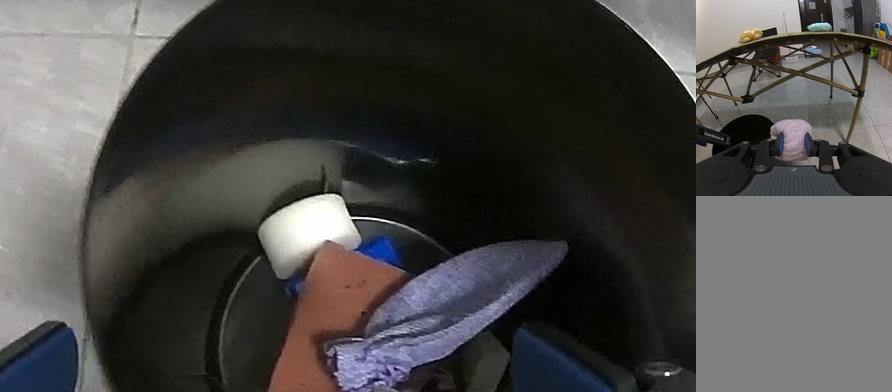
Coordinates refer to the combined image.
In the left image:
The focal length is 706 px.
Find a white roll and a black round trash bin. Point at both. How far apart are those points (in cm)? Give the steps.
White roll: at (309, 231), depth ≈ 42.9 cm
Black round trash bin: at (491, 56), depth ≈ 28.9 cm
Offset in the image plane ≈ 11.5 cm
Depth offset = 42.9 − 28.9 = 14.0 cm
Straight-line distance = √(offset in the image plane² + depth offset²) = √(11.5² + 14.0²) = 18.1 cm
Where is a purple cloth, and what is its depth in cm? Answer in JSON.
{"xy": [451, 306], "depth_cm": 36.2}
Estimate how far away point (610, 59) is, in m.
0.25
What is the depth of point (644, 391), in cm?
9.1
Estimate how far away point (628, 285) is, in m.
0.28
